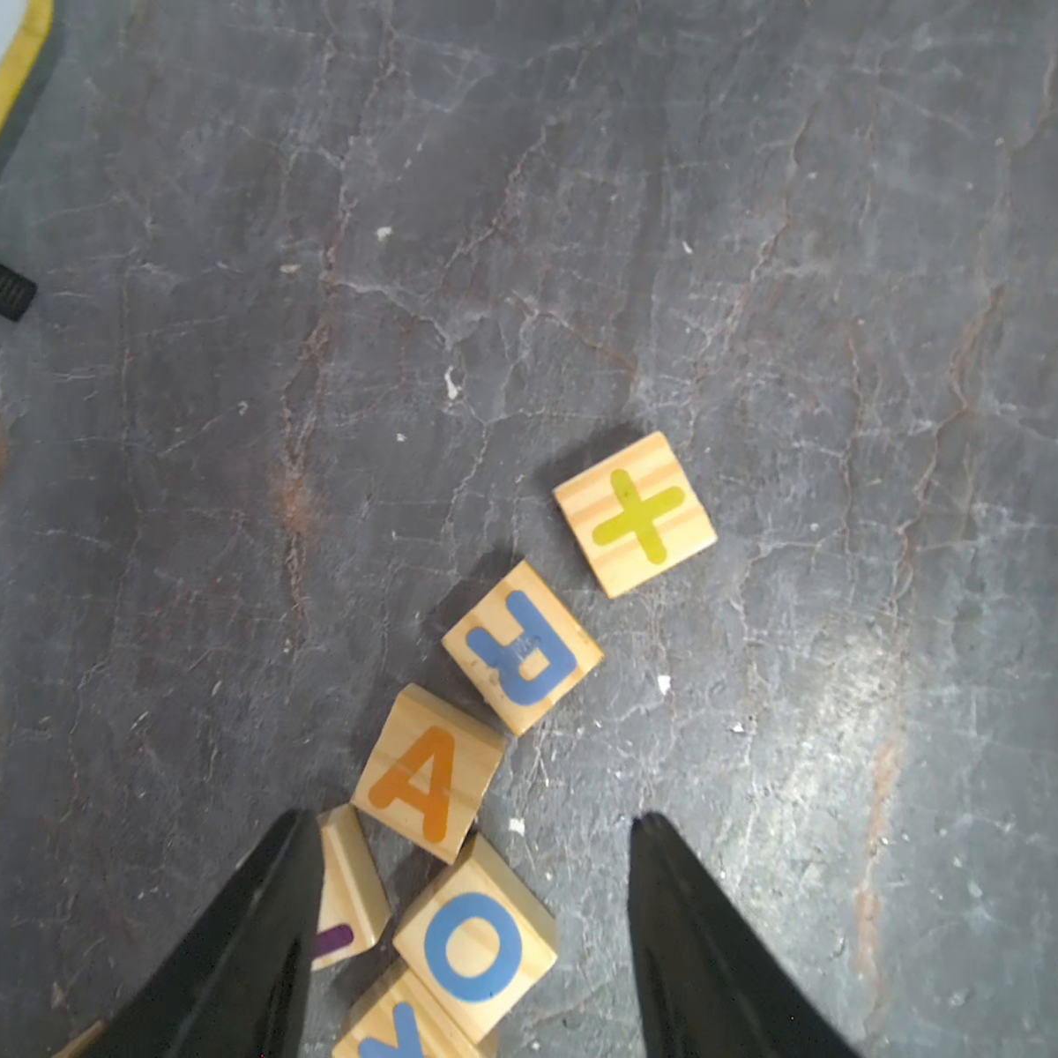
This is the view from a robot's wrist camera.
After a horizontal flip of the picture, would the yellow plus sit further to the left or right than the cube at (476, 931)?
Left
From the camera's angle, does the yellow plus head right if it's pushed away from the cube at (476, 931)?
Yes
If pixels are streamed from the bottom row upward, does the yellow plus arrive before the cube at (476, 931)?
No
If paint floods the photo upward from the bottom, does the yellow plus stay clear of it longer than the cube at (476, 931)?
Yes
